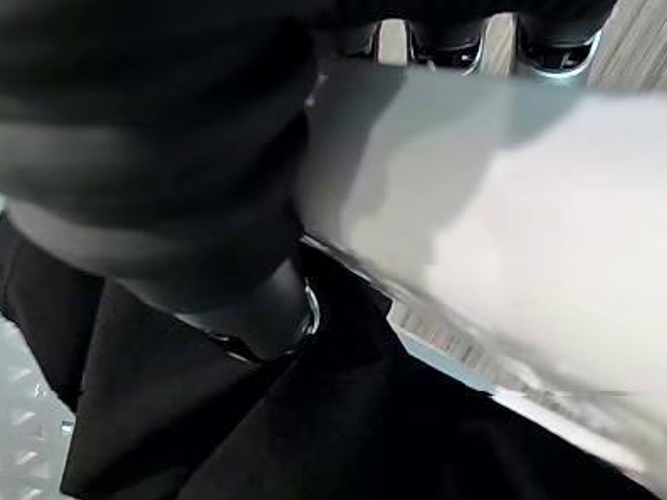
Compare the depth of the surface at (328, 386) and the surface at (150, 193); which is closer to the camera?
The surface at (150, 193).
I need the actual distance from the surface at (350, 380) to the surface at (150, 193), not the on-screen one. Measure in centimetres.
Roughly 5.1 cm in a straight line.
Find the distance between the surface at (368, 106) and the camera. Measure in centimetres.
7.7 cm from the camera.
